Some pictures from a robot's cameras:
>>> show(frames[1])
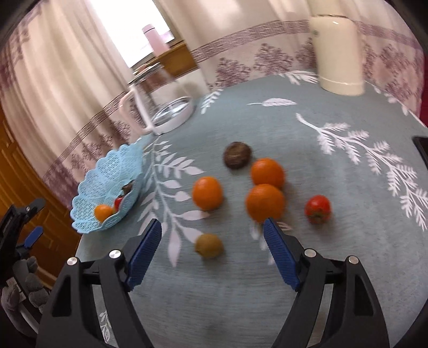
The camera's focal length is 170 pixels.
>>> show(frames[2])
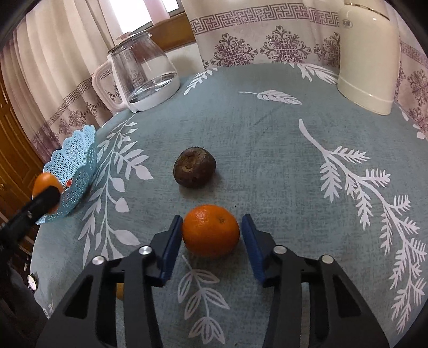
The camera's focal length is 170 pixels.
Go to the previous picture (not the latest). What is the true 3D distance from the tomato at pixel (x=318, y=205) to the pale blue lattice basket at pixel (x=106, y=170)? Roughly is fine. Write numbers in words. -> Forty-three centimetres.
